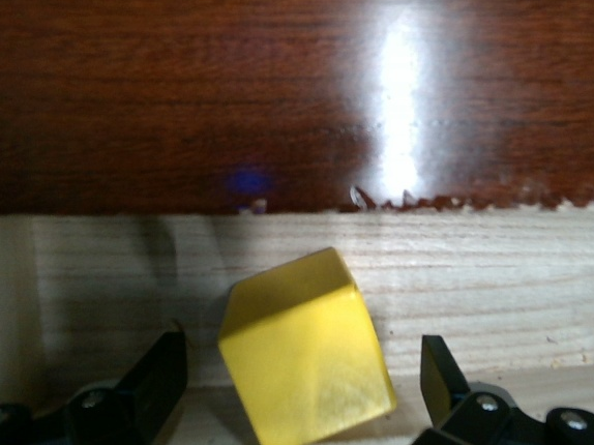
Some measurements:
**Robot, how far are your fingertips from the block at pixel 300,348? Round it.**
3 cm

